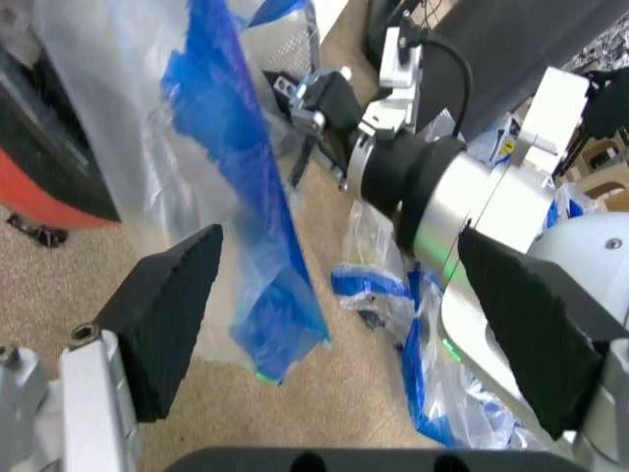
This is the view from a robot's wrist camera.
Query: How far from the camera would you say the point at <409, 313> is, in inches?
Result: Its depth is about 27.8 in.
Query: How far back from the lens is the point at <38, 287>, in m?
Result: The depth is 0.404 m.
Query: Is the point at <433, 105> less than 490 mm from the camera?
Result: no
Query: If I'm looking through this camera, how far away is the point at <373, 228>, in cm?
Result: 76.4 cm, roughly.
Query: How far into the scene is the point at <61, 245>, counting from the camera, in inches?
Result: 17.0 in from the camera.
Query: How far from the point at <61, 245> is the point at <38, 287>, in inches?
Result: Looks like 2.0 in.
